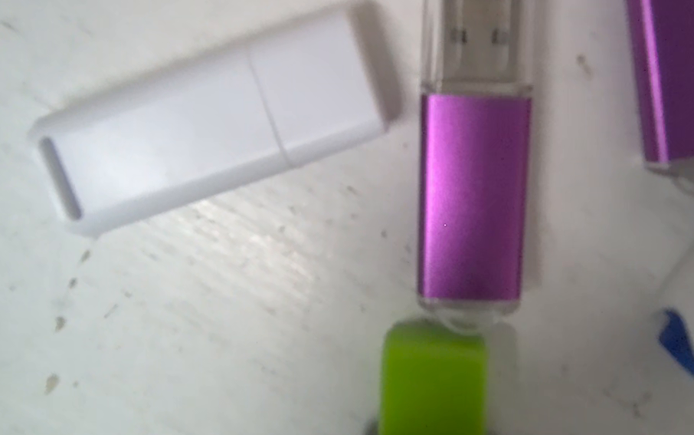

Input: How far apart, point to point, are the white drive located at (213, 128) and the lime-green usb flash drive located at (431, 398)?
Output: roughly 0.053 m
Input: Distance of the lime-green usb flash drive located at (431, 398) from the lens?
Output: roughly 0.085 m
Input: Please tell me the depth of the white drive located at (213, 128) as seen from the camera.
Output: roughly 0.082 m
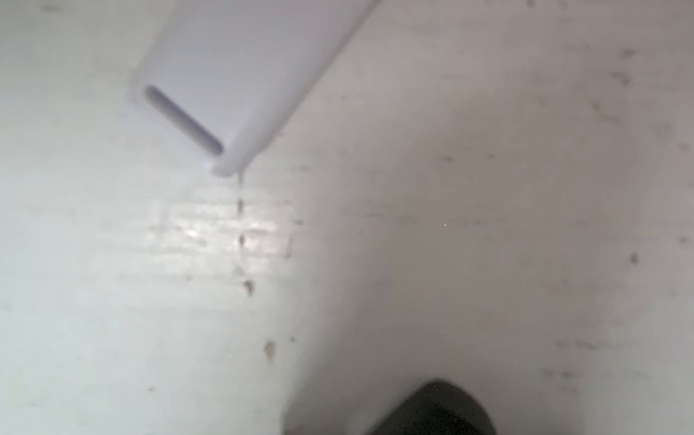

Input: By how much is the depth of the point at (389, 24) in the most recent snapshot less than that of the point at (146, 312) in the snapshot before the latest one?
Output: 0.027 m
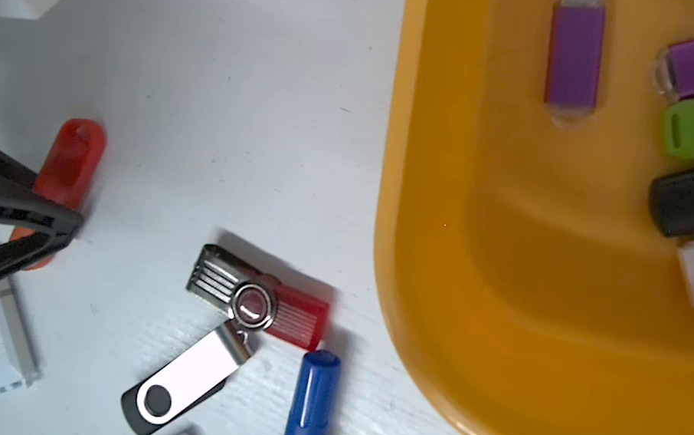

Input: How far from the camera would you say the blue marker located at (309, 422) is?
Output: roughly 0.196 m
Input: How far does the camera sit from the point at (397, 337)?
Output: roughly 0.129 m
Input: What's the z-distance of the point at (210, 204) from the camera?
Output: roughly 0.217 m
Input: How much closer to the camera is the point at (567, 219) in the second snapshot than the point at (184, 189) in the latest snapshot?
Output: 0.135 m
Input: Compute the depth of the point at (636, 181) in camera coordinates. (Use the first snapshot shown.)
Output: roughly 0.082 m
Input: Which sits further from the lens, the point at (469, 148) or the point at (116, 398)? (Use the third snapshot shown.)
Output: the point at (116, 398)
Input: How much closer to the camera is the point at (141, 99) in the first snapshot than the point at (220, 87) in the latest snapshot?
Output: 0.130 m
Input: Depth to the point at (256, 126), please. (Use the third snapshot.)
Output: roughly 0.209 m
